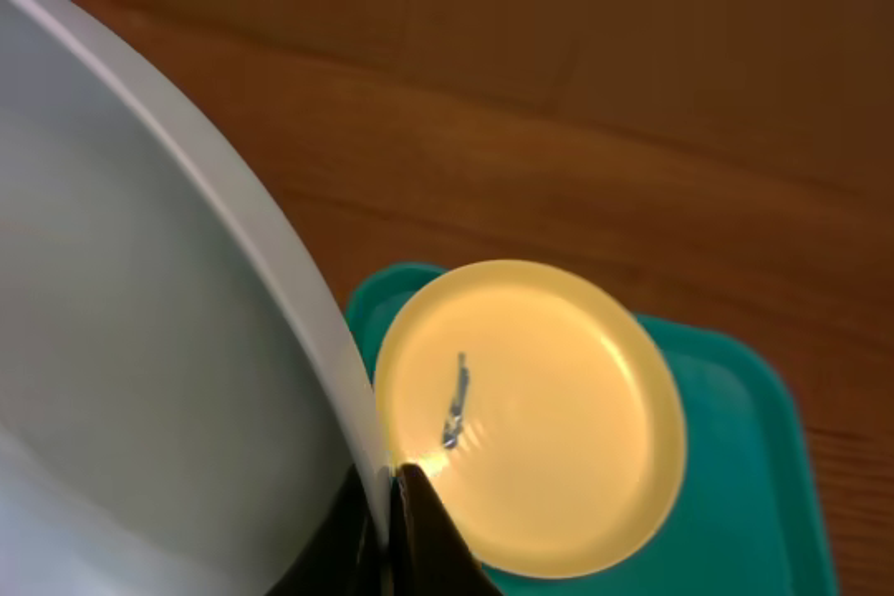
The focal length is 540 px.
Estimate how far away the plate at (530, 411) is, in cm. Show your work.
Actual size ≈ 18.9 cm
Edge pixels: (422, 288), (647, 540)
Apparent size = √((647 - 422)² + (540 - 288)²) = 338 px
Distance from the camera = focal length × actual size / apparent size = 540 × 18.9 / 338 = 30.2 cm
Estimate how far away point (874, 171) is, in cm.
47.8
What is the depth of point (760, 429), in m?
0.349
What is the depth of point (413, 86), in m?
0.487
